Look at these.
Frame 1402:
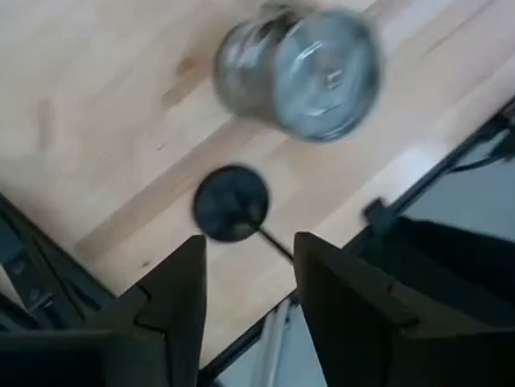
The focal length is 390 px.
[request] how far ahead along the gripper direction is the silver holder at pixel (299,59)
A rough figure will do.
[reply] 12 cm.
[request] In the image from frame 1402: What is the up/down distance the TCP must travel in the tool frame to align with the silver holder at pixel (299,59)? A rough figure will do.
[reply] 5 cm up.
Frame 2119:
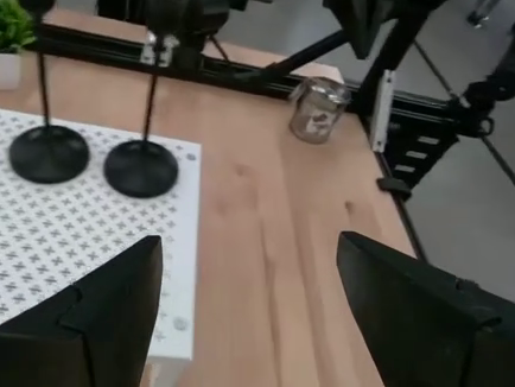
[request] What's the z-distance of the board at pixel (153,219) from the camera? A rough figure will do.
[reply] 32 cm.
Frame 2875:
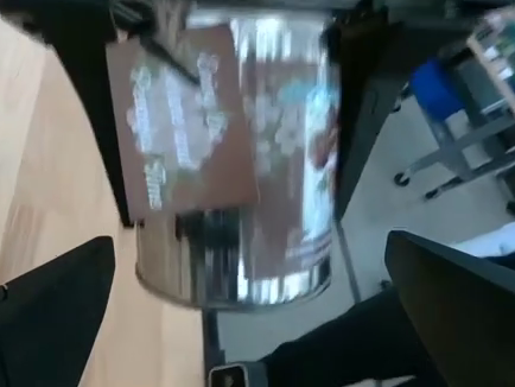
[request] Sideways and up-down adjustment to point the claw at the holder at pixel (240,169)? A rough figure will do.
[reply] 0 cm left and 2 cm up.
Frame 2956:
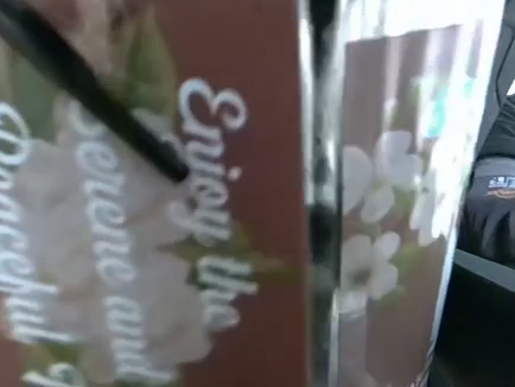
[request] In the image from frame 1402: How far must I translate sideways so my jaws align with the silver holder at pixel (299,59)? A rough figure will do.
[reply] 4 cm right.
